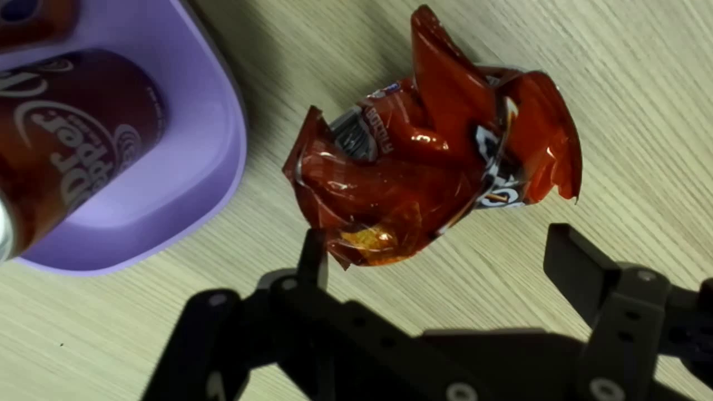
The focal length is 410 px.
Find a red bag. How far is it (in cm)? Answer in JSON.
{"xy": [390, 184], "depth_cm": 17.0}
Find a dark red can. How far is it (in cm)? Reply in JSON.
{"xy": [72, 133], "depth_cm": 14.9}
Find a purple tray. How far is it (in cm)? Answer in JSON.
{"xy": [184, 189], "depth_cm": 23.9}
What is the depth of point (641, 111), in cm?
20.6
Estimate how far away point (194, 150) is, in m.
0.23
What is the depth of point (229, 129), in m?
0.22
